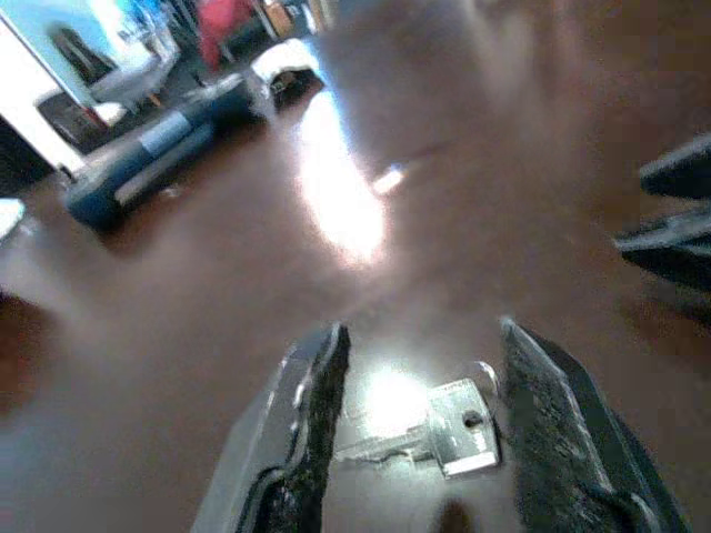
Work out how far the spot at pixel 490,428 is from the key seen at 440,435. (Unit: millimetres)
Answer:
14 mm.
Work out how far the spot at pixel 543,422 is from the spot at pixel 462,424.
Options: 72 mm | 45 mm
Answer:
45 mm
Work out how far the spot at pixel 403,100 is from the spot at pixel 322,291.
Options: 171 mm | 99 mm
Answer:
171 mm
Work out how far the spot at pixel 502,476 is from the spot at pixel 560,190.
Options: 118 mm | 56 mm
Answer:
118 mm
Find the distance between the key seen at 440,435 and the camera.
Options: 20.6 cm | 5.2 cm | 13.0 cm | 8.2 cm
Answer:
13.0 cm
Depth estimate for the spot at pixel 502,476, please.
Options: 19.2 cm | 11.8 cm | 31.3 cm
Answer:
11.8 cm
